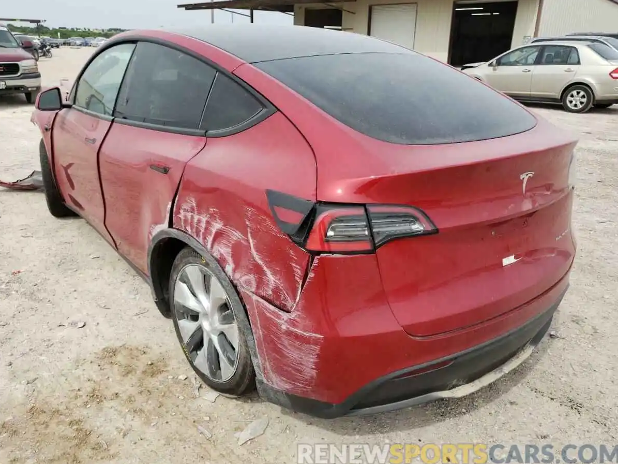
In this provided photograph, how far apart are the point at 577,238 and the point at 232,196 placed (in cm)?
363

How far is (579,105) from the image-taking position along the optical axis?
38.3ft

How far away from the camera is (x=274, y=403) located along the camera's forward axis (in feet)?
6.78

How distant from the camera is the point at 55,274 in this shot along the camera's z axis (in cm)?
366

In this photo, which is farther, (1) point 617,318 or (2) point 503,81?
(2) point 503,81

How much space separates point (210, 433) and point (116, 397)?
0.53m

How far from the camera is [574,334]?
299cm

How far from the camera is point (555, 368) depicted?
269 cm

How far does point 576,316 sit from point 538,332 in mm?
1034

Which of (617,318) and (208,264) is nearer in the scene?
(208,264)

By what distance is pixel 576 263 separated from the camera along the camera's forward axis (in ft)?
12.8

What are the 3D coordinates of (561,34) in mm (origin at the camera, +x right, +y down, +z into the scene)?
(10027, -7819, 20630)

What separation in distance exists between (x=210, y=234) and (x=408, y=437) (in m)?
1.22

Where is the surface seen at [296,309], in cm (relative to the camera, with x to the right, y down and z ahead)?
(-4, 27, 181)

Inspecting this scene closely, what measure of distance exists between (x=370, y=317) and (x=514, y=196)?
2.39 ft

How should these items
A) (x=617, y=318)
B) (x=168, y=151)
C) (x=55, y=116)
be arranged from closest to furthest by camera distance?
(x=168, y=151)
(x=617, y=318)
(x=55, y=116)

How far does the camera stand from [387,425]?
2.32 m

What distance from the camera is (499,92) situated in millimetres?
2721

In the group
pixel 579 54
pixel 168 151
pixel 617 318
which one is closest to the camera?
pixel 168 151

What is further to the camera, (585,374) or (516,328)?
(585,374)

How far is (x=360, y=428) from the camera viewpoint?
7.56 ft

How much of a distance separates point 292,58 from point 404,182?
99cm

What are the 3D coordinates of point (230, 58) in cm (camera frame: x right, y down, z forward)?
(-35, -78, 233)
